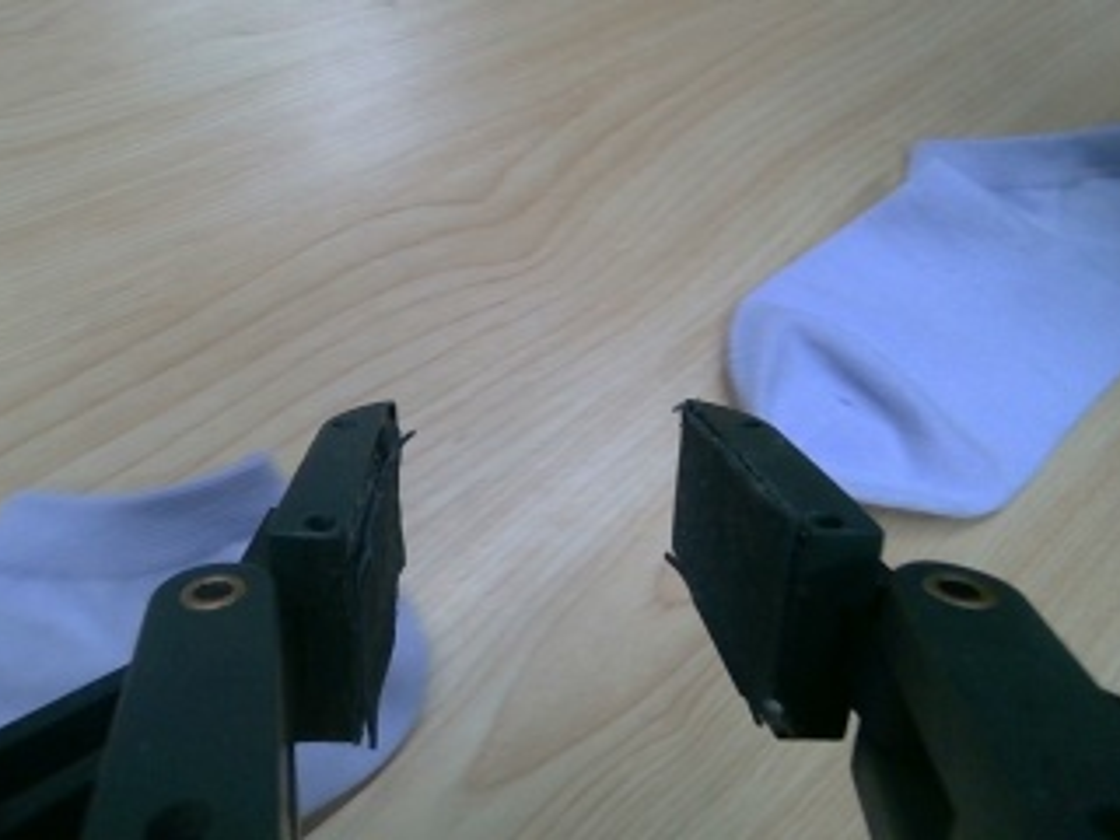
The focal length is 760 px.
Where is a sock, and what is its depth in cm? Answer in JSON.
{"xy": [932, 341], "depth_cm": 21.0}
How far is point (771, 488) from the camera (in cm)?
7.9
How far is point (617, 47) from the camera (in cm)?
27.2
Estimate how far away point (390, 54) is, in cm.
25.9
